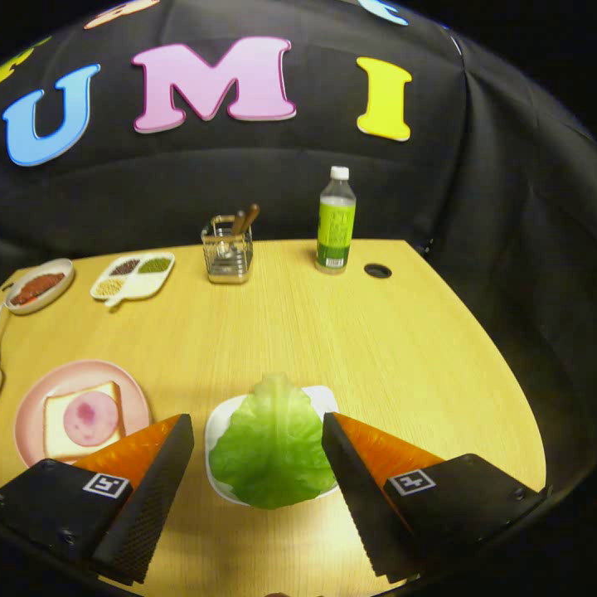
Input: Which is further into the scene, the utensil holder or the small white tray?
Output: utensil holder
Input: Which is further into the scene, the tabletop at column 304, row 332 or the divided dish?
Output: divided dish
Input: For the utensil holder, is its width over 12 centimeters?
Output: nope
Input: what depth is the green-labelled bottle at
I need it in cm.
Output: 41.3
